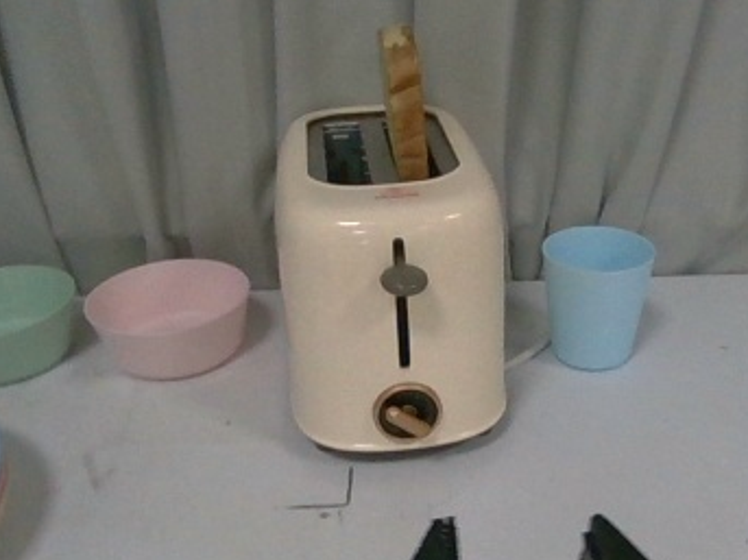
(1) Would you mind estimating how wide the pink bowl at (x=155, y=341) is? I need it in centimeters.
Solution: 11.4
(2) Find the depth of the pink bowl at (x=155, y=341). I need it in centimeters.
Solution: 59.4
